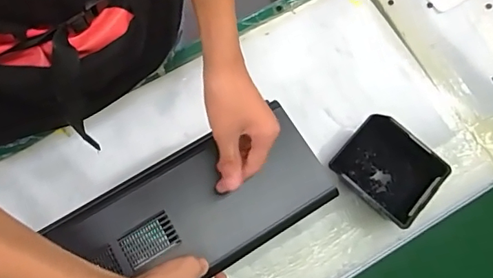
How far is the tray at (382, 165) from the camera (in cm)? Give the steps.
Edge pixels: (351, 136), (429, 201)
Actual size ≈ 15.2 cm
Size in pixels = √((429 - 351)² + (201 - 136)²) = 102 px
Focal length ≈ 470 px
Depth = focal length × actual size / size in pixels = 470 × 15.2 / 102 = 70.0 cm
